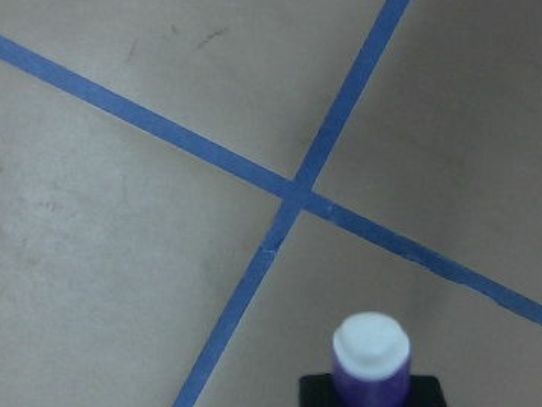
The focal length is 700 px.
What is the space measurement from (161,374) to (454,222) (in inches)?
6.72

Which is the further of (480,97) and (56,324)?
(56,324)

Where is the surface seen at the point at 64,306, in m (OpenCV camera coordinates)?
(-0.104, 0.051, 0.365)

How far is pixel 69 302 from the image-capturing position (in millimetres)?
364

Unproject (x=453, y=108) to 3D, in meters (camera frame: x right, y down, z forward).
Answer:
(0.089, -0.046, 0.336)

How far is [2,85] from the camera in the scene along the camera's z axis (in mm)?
334

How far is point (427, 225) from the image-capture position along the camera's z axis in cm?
35.3

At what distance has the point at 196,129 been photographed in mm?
340

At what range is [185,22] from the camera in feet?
1.07

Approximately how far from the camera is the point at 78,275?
0.36 metres

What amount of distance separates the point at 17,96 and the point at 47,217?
60 mm

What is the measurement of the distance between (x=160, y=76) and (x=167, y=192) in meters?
0.06

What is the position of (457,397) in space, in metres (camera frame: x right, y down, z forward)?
(0.101, 0.104, 0.380)

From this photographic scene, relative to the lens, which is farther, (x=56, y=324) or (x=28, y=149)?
(x=56, y=324)

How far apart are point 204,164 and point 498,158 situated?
0.477 ft

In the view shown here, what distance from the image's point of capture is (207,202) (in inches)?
13.77

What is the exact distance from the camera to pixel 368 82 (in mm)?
333

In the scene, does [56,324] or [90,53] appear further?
[56,324]

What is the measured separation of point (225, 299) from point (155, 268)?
0.04 meters

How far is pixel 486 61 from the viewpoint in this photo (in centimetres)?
33.0

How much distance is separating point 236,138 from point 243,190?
2.6 centimetres
